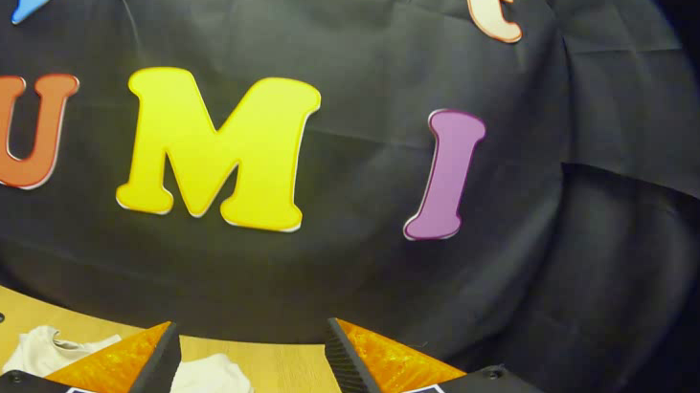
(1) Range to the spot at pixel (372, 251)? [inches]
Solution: ~24.9 inches.
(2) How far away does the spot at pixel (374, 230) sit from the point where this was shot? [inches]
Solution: ~24.4 inches.
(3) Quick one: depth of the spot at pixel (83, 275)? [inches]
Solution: ~17.7 inches.
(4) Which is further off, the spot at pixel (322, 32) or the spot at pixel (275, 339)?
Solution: The spot at pixel (275, 339).
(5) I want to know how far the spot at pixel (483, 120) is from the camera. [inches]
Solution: ~25.9 inches.
